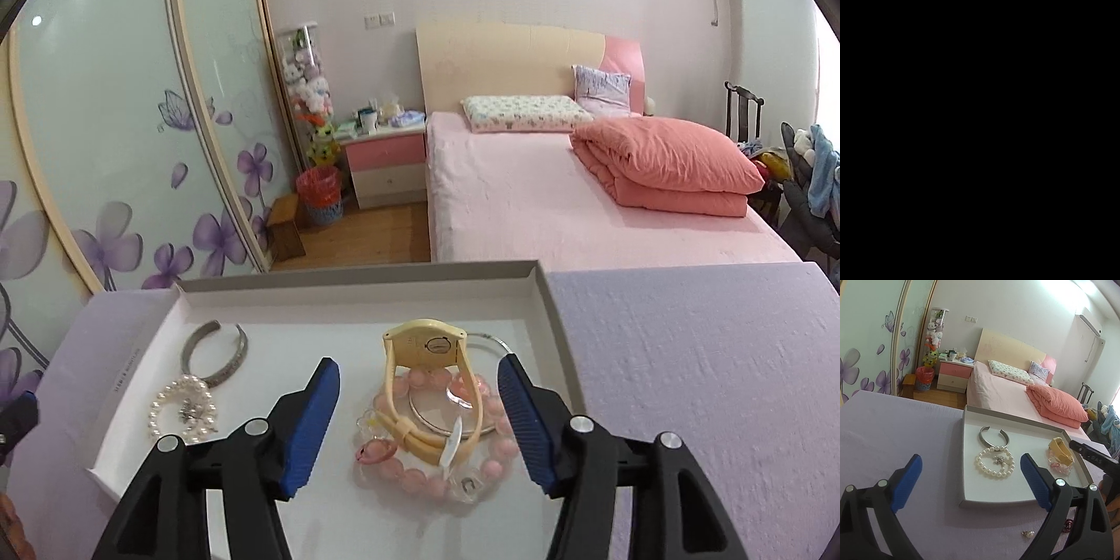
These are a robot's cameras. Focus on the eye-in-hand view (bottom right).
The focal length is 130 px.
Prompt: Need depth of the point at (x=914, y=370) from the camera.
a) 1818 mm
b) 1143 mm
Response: a)

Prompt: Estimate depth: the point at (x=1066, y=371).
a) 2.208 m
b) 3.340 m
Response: a)

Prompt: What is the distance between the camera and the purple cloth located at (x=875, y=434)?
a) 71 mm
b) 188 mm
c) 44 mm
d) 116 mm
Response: b)

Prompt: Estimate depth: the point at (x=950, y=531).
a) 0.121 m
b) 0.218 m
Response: a)

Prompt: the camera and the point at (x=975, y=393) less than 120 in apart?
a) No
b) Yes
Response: b)

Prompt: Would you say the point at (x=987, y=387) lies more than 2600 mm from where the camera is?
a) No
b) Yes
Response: a)

